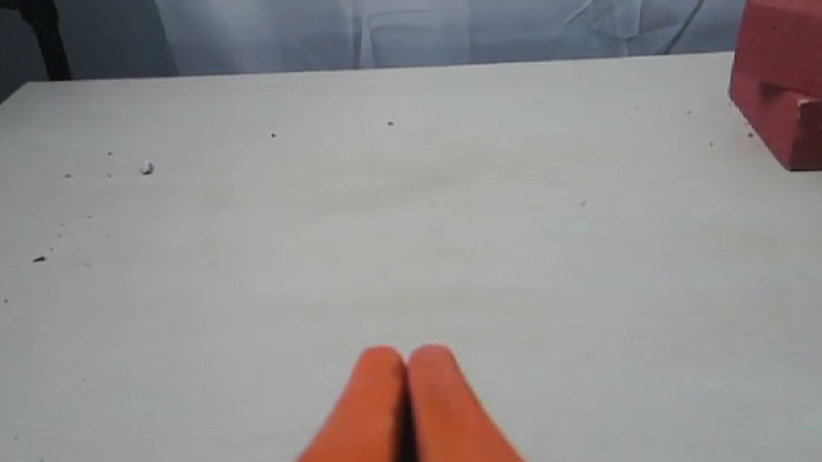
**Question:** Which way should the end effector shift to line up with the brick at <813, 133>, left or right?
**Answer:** right

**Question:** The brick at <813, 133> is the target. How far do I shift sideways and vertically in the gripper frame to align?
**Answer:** right 256 millimeters, down 51 millimeters

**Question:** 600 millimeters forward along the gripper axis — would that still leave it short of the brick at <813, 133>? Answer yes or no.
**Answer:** no

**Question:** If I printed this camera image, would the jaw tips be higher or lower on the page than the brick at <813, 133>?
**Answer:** lower

